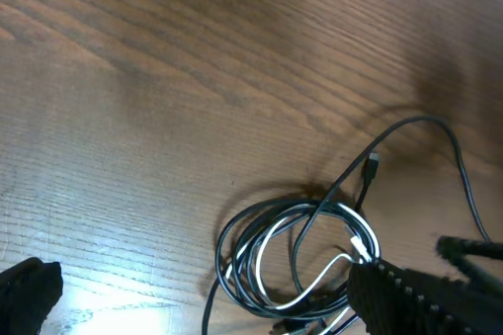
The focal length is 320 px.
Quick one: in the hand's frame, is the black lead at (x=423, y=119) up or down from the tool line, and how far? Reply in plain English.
It's 2.8 centimetres down.
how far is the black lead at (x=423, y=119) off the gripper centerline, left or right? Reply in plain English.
About 21.8 centimetres right, I think.
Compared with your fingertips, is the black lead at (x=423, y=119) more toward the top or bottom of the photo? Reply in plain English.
The black lead at (x=423, y=119) is closer to the top edge than the fingertips.
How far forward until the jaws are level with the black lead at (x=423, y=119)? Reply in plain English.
23.7 centimetres more.
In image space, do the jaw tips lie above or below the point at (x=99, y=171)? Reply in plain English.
In the picture, the jaw tips are below the point at (x=99, y=171).
